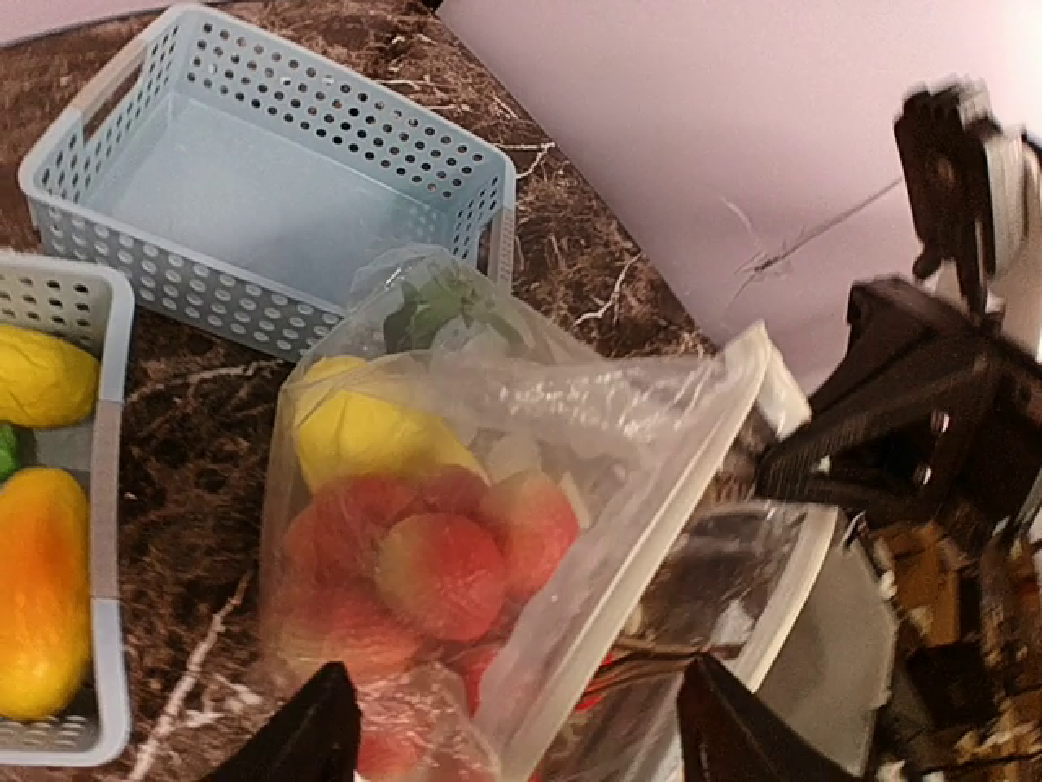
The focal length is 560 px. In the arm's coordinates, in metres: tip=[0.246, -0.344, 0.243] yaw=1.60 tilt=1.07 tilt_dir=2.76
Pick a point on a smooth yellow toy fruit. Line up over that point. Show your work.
Smooth yellow toy fruit: pixel (49, 378)
Spot straight below the gripper: (265, 670)
Gap right in the picture ≈ -0.140 m
Gap up in the picture ≈ 0.110 m
Picture right, in the arm's axes = (cos(yaw), sin(yaw)) = (cos(1.60), sin(1.60)) = (-0.029, 1.000)
Picture up, in the arm's axes = (-sin(yaw), cos(yaw)) = (-1.000, -0.029)
Move = gap right × picture right + gap up × picture up = -0.140 × (-0.029, 1.000) + 0.110 × (-1.000, -0.029) = (-0.106, -0.143) m
Goal = tip + move = (0.246, -0.344) + (-0.106, -0.143) = (0.140, -0.487) m
Distance to move = √((-0.106)² + (-0.143)²) = 0.178 m
Already lined up (within 0.02 m)? 0.178 ≥ 0.02, so no
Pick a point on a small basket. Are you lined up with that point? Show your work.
Small basket: pixel (251, 170)
Spot straight below the gripper: (265, 670)
Gap right in the picture ≈ -0.081 m
Gap up in the picture ≈ 0.330 m
Picture right, in the arm's axes = (cos(yaw), sin(yaw)) = (cos(1.60), sin(1.60)) = (-0.029, 1.000)
Picture up, in the arm's axes = (-sin(yaw), cos(yaw)) = (-1.000, -0.029)
Move = gap right × picture right + gap up × picture up = -0.081 × (-0.029, 1.000) + 0.330 × (-1.000, -0.029) = (-0.328, -0.091) m
Goal = tip + move = (0.246, -0.344) + (-0.328, -0.091) = (-0.082, -0.435) m
Distance to move = √((-0.328)² + (-0.091)²) = 0.340 m
Lined up (within 0.02 m)? 0.340 ≥ 0.02, so no
